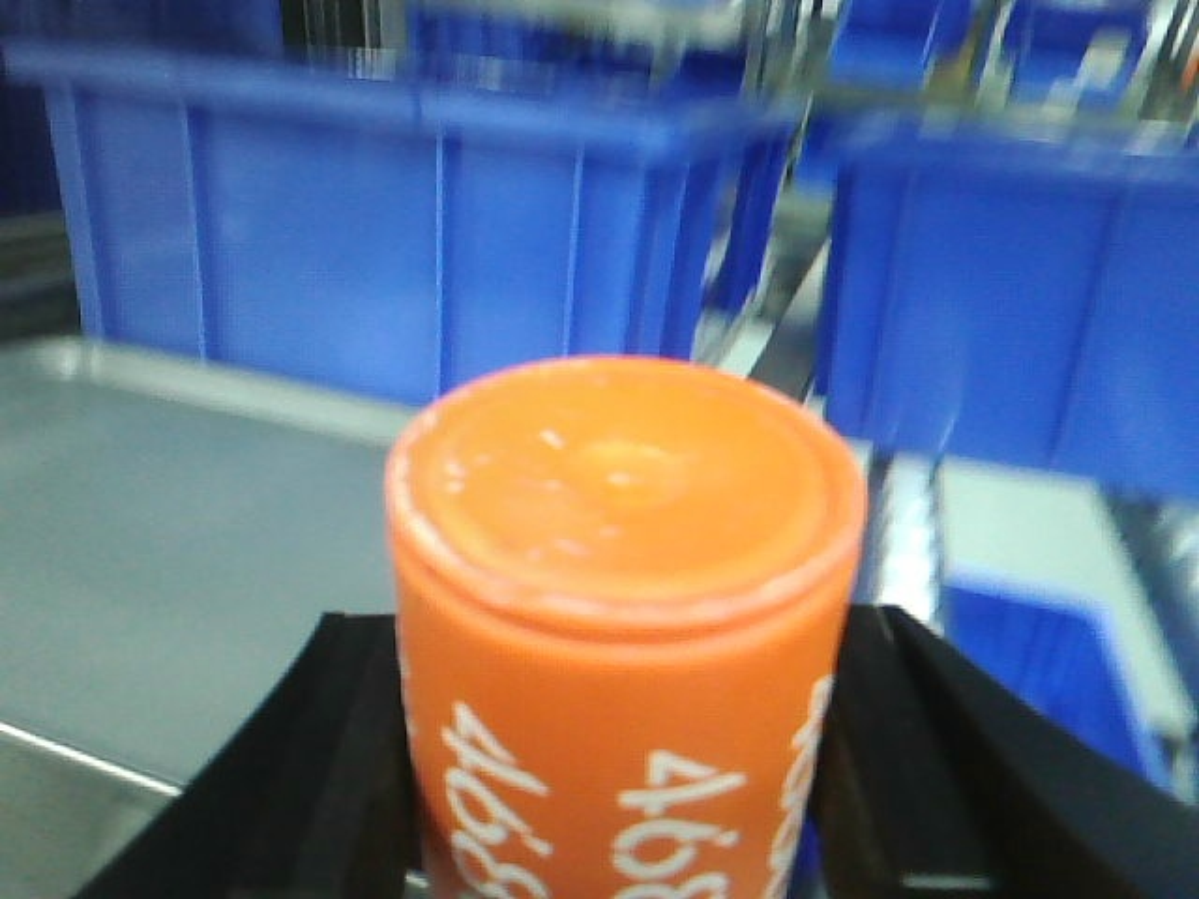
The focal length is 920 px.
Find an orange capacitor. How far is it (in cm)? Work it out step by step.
Location: (622, 489)
Edge pixels: (398, 627), (843, 627)
Size in pixels = 843 - 398 = 445 px
Real size: about 4.0 cm
Depth = focal length * real size / size in pixels = 920 * 4.0 / 445 = 8.3 cm
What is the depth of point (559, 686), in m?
0.07
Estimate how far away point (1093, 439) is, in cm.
51.6
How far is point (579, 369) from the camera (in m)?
0.10
